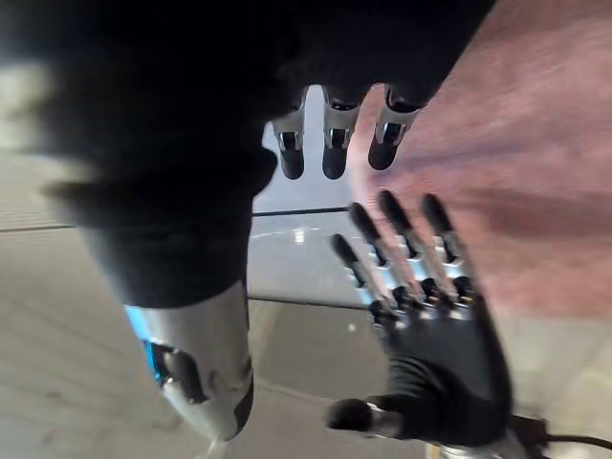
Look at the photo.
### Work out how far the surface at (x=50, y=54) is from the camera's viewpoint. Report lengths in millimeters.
approx. 38 millimeters

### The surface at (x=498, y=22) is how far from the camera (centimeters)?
approx. 14.7 centimeters

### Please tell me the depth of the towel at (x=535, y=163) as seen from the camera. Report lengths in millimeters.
approx. 191 millimeters

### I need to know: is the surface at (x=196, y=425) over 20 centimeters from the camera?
no

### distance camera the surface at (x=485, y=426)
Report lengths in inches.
approx. 7.3 inches

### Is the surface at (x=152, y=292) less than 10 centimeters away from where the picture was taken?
yes

